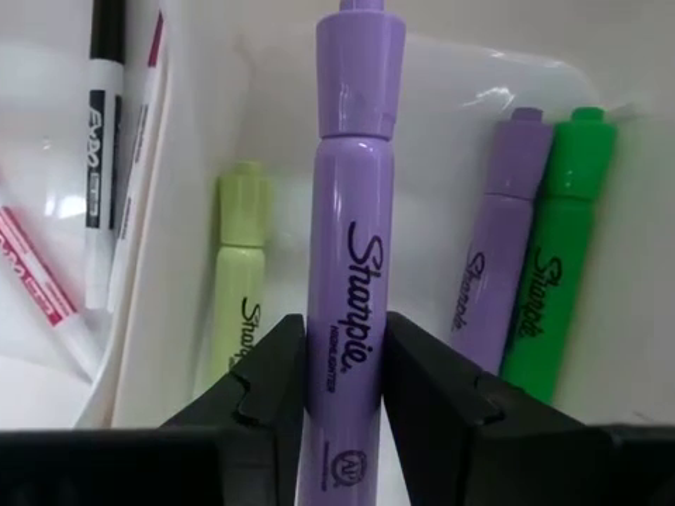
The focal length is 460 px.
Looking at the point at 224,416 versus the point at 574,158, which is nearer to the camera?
the point at 224,416

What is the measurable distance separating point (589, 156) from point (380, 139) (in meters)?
0.083

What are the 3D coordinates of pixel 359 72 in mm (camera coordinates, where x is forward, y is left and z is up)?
(88, -4, 35)

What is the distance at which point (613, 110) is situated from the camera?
0.485 feet

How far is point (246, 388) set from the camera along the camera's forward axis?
6.8cm

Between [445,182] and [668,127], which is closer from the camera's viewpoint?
[668,127]

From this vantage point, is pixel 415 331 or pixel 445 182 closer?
pixel 415 331

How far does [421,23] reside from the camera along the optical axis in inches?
5.89

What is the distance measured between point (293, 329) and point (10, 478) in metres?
0.062

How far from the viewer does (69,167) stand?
165 mm

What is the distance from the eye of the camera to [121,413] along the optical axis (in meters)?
0.118

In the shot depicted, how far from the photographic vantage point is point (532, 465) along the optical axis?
48 mm

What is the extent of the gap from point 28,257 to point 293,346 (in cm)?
13.4

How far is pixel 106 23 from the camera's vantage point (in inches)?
6.00

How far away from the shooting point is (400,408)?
0.088 m

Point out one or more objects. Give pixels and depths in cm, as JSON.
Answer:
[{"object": "yellow-green marker", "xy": [241, 267], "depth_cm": 15.3}, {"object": "lavender purple marker", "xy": [352, 211], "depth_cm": 8.9}, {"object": "bright green marker", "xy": [558, 246], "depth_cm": 14.3}]

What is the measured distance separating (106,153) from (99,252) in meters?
0.037

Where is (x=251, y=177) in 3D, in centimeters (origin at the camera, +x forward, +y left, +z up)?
(15.3, 2.9, 2.5)
